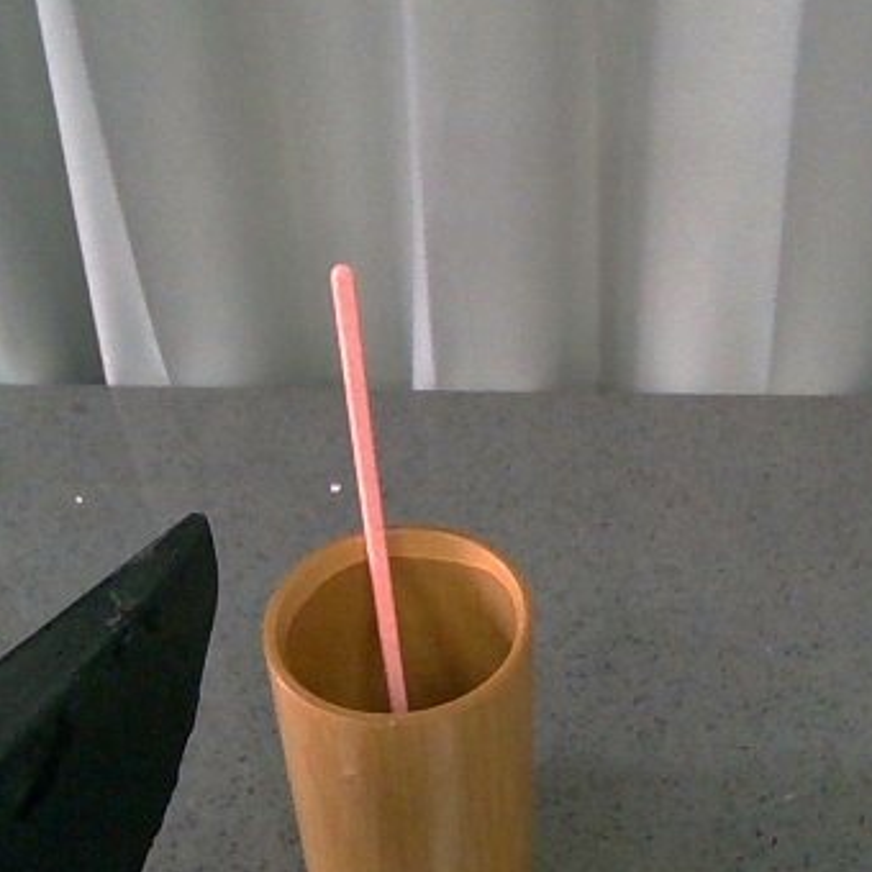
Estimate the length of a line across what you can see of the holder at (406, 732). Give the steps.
Actual span: about 7.5 cm
Opposite edges: (278, 721), (532, 721)
Span in the image = 532 - 278 = 254 px
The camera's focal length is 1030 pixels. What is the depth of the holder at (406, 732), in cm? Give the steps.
Distance = focal length * actual span / span in the image = 1030 * 7.5 / 254 = 30.4 cm
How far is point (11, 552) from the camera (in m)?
0.527
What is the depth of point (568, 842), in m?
0.382
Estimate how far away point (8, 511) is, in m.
0.555
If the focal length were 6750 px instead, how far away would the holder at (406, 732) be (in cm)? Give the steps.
Distance = focal length * actual span / span in the image = 6750 * 7.5 / 254 = 199.3 cm
